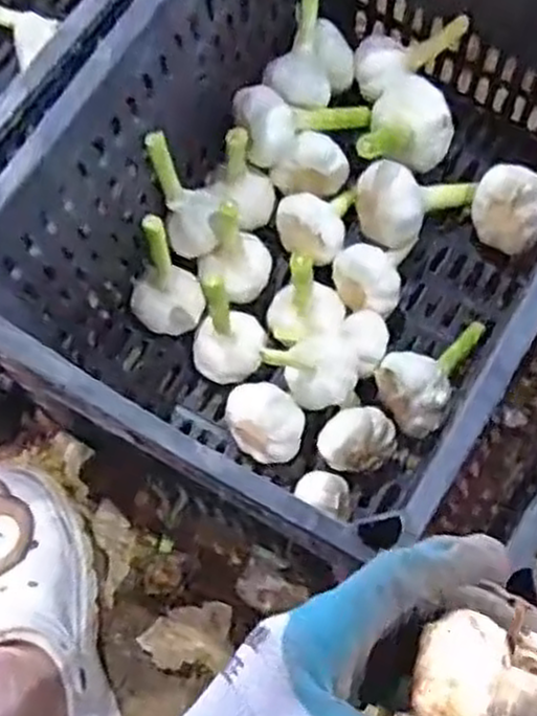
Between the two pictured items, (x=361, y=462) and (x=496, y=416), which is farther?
(x=496, y=416)

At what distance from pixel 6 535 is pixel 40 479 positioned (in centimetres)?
5.3

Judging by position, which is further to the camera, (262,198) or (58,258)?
(262,198)

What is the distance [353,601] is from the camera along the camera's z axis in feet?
0.941

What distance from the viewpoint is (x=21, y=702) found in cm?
49.2

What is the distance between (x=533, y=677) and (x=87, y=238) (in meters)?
0.416

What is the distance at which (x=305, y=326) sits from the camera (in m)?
0.633

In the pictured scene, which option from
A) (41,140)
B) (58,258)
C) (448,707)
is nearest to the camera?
(448,707)

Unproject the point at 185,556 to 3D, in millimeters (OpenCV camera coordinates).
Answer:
(-67, 161, 647)

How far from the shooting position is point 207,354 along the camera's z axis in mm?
636

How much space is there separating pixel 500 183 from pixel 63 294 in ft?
1.111

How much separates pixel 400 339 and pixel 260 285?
12.0 cm

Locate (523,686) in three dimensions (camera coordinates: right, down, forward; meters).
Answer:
(0.095, 0.122, 0.278)

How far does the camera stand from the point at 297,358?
1.962ft

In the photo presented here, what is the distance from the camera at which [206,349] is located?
63.7cm

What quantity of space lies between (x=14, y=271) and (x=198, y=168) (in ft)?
0.649

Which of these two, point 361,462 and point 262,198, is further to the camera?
point 262,198

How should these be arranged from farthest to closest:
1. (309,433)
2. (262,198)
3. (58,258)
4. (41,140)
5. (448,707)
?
1. (262,198)
2. (309,433)
3. (58,258)
4. (41,140)
5. (448,707)

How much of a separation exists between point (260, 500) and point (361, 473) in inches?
8.35

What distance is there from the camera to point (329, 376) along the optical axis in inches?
23.41

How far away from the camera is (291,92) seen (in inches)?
26.81

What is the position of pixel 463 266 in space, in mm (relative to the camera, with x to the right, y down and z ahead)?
(163, -74, 683)

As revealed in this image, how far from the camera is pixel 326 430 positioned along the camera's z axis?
0.598 m
